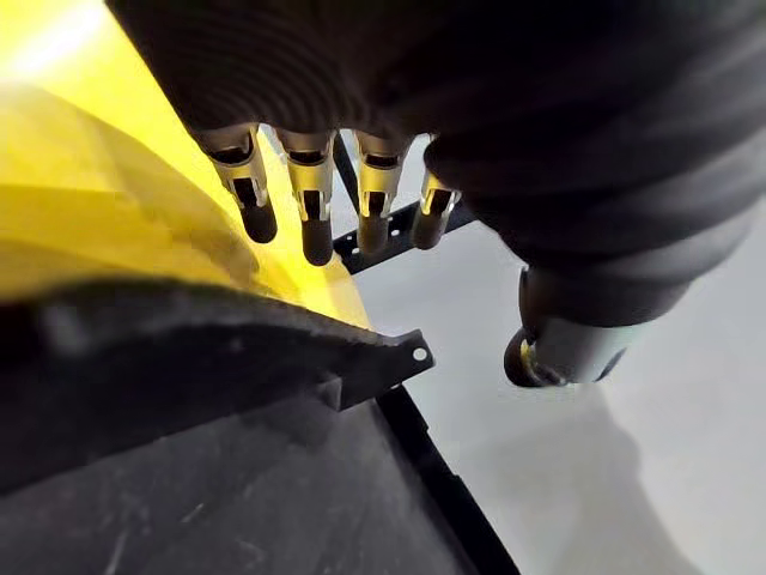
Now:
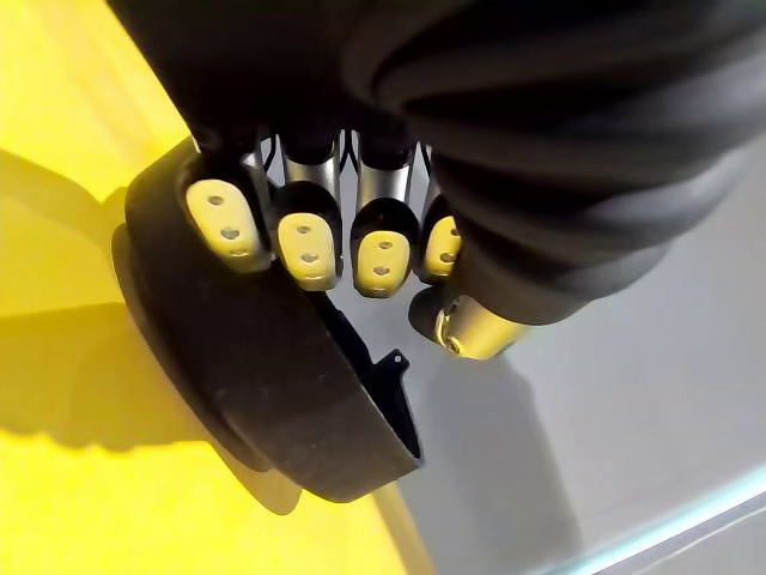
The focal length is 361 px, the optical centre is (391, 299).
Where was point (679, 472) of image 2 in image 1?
out of view
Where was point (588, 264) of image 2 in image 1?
on the gripper
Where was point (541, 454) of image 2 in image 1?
out of view
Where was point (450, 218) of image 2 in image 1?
moved
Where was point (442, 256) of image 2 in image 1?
moved
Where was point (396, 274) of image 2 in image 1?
moved
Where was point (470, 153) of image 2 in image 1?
on the gripper
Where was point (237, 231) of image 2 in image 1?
moved
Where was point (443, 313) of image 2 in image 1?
on the gripper
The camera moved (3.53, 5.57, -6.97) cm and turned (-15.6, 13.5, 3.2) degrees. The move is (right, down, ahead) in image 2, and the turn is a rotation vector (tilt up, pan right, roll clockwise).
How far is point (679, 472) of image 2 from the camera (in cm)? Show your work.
In image 1: out of view, so can't triangulate
Depth by eye ~ 62.2 cm
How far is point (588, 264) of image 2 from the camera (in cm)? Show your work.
In image 1: it moves with the camera, so can't triangulate
Depth by eye ~ 6.2 cm
